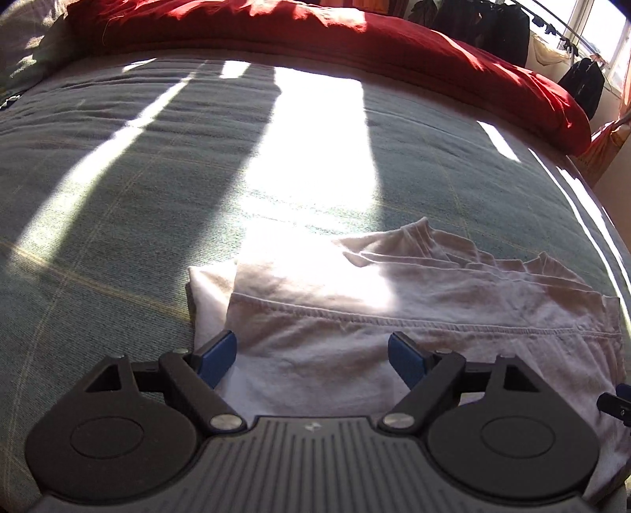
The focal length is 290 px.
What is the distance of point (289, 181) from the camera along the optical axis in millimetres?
263

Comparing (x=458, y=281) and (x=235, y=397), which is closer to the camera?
(x=235, y=397)

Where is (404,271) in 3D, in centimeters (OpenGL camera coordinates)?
(7.0, -0.3, -21.6)

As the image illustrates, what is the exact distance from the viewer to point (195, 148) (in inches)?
10.73

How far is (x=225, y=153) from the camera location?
27.5 cm

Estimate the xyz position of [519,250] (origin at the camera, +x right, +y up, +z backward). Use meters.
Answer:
(0.232, 0.018, -0.272)

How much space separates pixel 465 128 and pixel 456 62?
0.261 metres

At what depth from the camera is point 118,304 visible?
159 mm

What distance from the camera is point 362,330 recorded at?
172mm

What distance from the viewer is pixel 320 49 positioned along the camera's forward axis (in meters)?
0.549

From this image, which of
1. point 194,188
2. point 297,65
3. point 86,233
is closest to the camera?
point 86,233

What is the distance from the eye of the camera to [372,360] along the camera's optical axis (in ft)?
0.531

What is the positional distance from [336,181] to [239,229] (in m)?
0.112

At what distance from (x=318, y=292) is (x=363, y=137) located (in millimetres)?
256

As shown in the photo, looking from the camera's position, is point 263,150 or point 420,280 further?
point 263,150

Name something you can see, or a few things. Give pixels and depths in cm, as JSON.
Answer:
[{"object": "white cotton T-shirt", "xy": [394, 315], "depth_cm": 18.5}]

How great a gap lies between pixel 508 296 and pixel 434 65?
64.2cm

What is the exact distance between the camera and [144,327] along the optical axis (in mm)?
156
